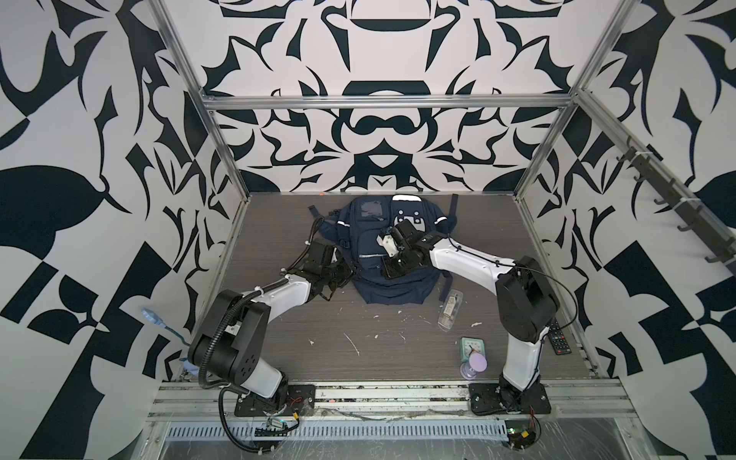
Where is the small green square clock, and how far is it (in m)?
(469, 345), 0.828 m
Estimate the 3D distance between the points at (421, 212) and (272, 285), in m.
0.655
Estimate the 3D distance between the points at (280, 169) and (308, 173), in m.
0.115
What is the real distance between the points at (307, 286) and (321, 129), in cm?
63.7
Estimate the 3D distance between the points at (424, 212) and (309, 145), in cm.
50.5
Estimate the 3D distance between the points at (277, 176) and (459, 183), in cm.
78.2
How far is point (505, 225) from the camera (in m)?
1.153
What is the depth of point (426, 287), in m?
0.909
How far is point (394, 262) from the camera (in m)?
0.815
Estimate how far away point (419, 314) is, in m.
0.907
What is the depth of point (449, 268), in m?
0.645
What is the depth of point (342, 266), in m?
0.831
